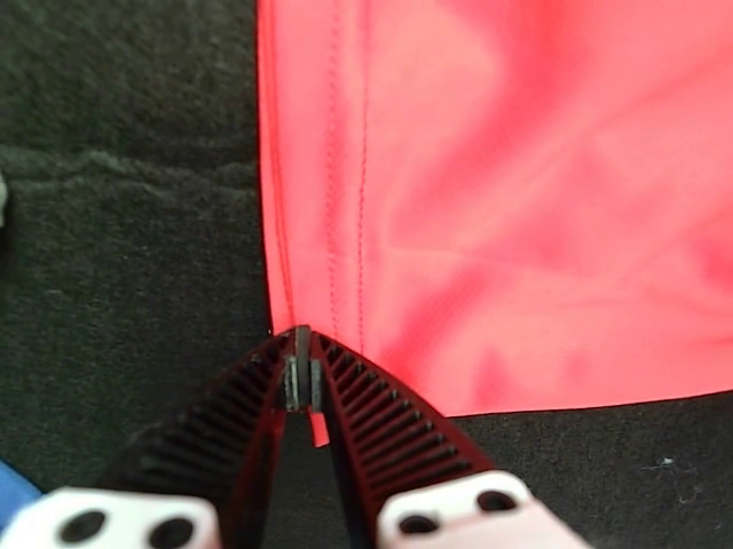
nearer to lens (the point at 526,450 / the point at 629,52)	point at 629,52
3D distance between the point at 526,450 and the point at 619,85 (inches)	4.9
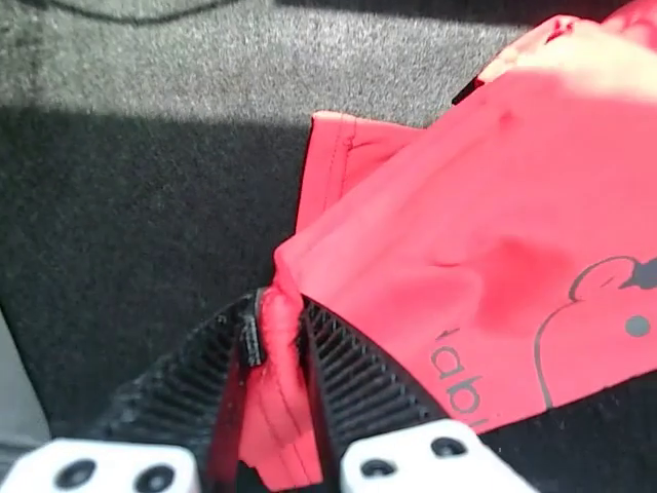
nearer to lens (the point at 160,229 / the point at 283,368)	point at 283,368
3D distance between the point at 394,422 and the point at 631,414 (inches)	6.8
